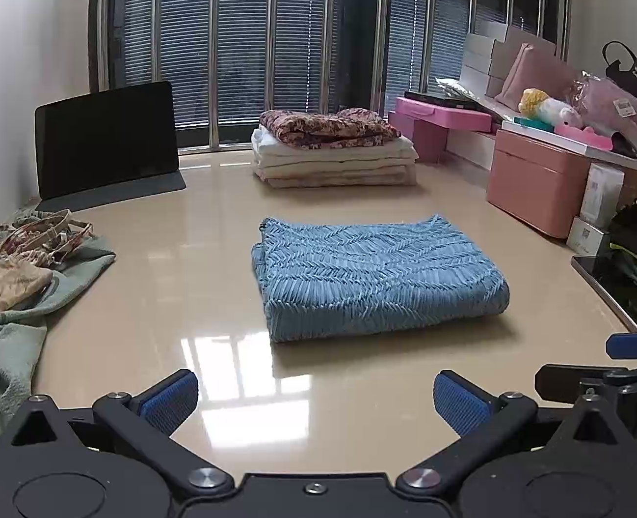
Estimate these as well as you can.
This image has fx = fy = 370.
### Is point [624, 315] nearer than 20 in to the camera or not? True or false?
true

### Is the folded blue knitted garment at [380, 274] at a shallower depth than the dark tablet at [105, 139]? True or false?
true

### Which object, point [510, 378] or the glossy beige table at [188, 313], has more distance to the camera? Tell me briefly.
Probably the glossy beige table at [188, 313].

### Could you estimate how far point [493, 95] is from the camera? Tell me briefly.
Estimated at 27.8 in.

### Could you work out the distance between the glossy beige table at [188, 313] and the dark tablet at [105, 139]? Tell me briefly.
approx 19.7 in

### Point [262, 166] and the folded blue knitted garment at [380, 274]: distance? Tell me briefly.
Looks like 13.1 in.

